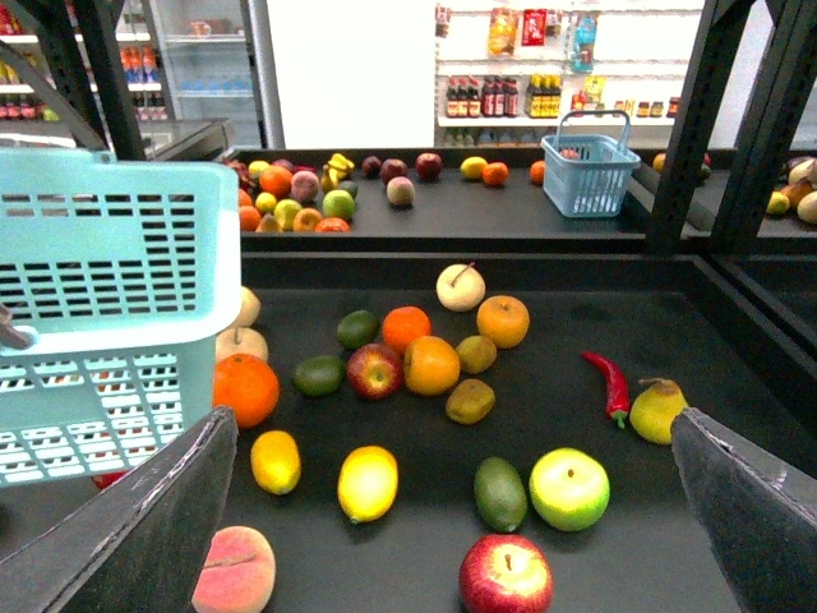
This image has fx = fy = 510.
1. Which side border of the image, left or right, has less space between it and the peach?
Left.
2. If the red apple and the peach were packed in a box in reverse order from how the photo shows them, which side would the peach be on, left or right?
Right.
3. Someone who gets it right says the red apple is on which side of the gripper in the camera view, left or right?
Right.
